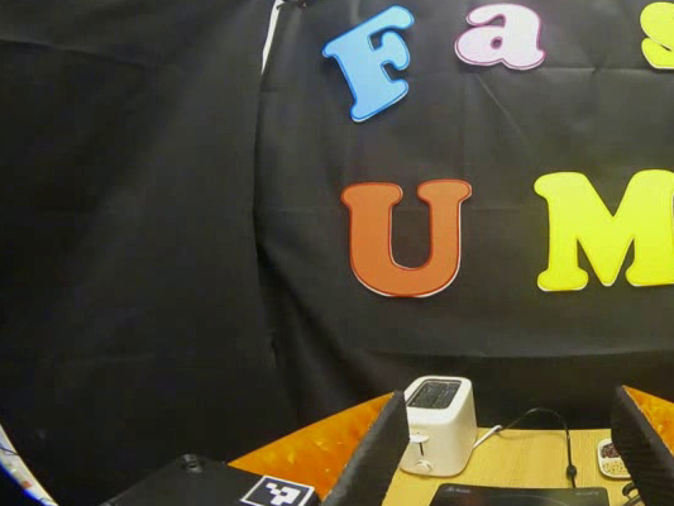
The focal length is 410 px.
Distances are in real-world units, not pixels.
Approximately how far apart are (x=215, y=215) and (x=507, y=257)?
0.69m

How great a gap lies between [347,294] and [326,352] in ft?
0.60

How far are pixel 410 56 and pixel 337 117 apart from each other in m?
0.25

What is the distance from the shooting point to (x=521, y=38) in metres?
0.74

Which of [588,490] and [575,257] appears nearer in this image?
[588,490]

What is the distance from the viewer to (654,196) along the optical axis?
63.0 centimetres

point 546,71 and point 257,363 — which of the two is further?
point 257,363

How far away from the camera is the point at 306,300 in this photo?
39.70 inches

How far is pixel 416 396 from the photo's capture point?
693 millimetres

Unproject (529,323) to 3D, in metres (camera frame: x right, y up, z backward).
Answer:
(0.396, -0.178, -0.778)

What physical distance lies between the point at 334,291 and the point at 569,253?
0.55 m

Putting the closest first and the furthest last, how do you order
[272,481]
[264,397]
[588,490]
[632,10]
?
1. [272,481]
2. [588,490]
3. [632,10]
4. [264,397]

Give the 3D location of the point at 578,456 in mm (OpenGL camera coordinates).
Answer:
(395, -455, -576)

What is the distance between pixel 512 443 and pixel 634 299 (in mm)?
437

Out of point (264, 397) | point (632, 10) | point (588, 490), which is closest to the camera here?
point (588, 490)

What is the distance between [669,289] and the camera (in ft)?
2.05

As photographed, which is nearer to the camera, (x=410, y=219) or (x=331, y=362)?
(x=410, y=219)

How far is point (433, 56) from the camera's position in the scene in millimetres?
855

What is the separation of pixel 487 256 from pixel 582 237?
0.21 m

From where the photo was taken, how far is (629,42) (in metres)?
0.61

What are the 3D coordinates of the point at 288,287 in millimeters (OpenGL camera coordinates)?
(-127, -98, -1031)

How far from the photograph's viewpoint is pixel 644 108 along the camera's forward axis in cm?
61.6

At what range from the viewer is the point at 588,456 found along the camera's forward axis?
22.19 inches
